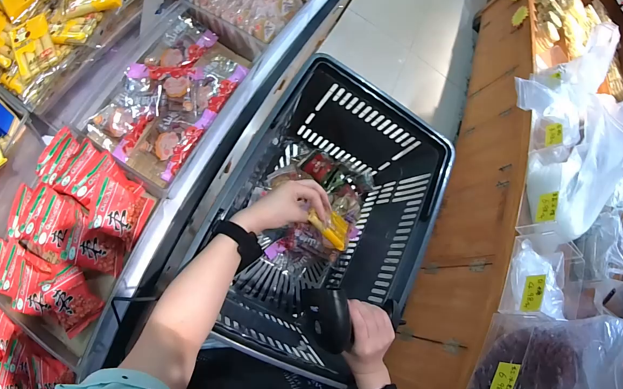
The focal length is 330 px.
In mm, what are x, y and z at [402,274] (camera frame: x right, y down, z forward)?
(147, 133, 519)

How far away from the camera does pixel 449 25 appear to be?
2192 mm

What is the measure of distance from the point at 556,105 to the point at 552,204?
0.372 meters

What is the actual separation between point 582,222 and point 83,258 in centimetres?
137.1

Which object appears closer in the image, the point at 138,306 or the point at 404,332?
the point at 138,306

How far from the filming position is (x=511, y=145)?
1170 millimetres

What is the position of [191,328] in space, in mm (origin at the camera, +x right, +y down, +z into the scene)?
(-136, 152, 335)

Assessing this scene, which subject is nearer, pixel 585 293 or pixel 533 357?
pixel 533 357

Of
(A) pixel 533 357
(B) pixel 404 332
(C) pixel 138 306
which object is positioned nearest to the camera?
(C) pixel 138 306

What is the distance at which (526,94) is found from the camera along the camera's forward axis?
38.10 inches

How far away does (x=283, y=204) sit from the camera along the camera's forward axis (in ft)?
1.458

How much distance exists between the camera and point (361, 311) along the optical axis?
40.2cm

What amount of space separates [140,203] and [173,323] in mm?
184

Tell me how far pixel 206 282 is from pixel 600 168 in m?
1.138

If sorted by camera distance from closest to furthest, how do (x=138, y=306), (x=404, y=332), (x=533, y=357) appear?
(x=138, y=306)
(x=533, y=357)
(x=404, y=332)

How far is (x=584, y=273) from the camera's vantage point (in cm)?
81.8

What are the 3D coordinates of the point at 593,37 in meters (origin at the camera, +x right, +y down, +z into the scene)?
(1.117, -0.607, 0.841)

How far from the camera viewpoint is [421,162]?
0.639m

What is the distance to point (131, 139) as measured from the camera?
47.4cm

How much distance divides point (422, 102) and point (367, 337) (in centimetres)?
176.0

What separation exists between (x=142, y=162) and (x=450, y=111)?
1.846 meters

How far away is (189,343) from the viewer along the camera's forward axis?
324mm
